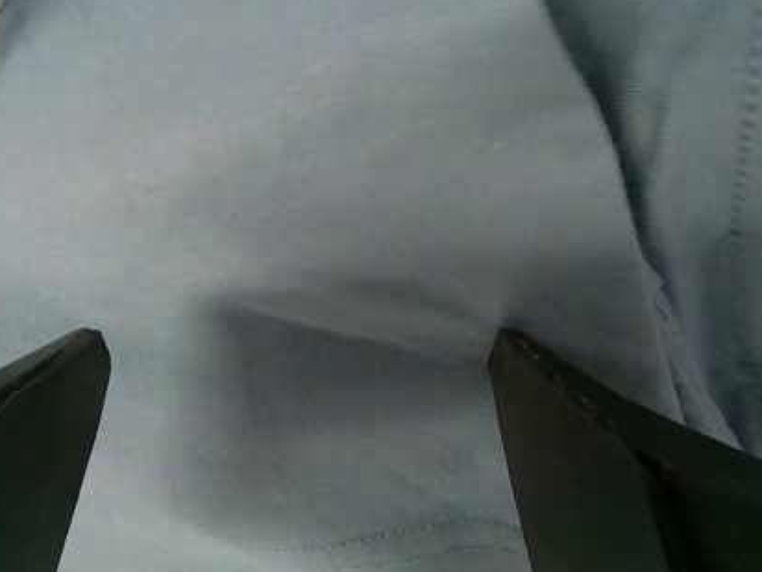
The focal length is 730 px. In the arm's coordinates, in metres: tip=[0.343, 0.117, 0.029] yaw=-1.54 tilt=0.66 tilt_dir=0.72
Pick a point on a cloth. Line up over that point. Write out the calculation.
Cloth: at (294, 221)
Going straight down, the gripper lands at: (333, 320)
Offset right in the image ≈ -0.006 m
Offset up in the image ≈ 0.024 m
Image right, in the arm's axes = (cos(yaw), sin(yaw)) = (cos(-1.54), sin(-1.54)) = (0.031, -1.000)
Image up, in the arm's axes = (-sin(yaw), cos(yaw)) = (1.000, 0.031)
Move = offset right × image right + offset up × image up = -0.006 × (0.031, -1.000) + 0.024 × (1.000, 0.031) = (0.024, 0.007) m
Goal = tip + move = (0.343, 0.117) + (0.024, 0.007) = (0.367, 0.124) m
Length of the move = √(0.024² + 0.007²) = 0.025 m
Lined up already (within 0.02 m)? 0.025 ≥ 0.02, so no
